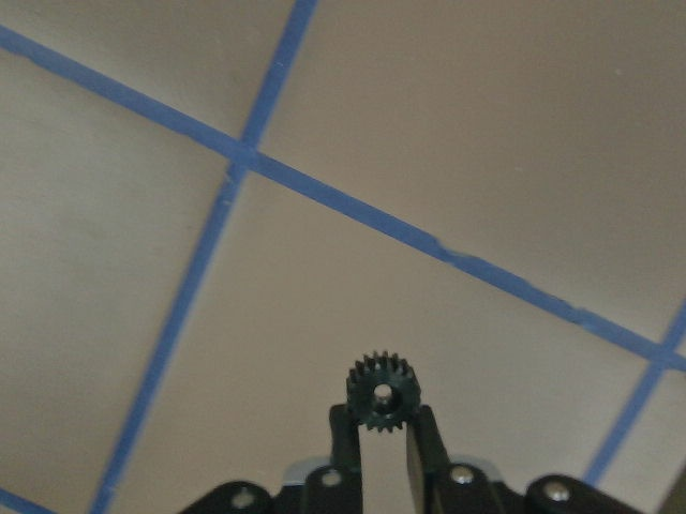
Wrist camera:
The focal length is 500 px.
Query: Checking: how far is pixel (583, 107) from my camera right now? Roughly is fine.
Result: 24 centimetres
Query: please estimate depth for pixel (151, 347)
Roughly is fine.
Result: 27 centimetres
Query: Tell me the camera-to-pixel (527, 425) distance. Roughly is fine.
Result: 27 centimetres
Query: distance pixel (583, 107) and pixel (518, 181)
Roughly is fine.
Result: 5 centimetres
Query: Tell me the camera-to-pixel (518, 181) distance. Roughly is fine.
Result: 24 centimetres
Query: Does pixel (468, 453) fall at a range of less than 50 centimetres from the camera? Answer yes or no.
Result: Yes
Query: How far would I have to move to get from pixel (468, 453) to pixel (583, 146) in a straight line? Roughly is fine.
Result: 17 centimetres
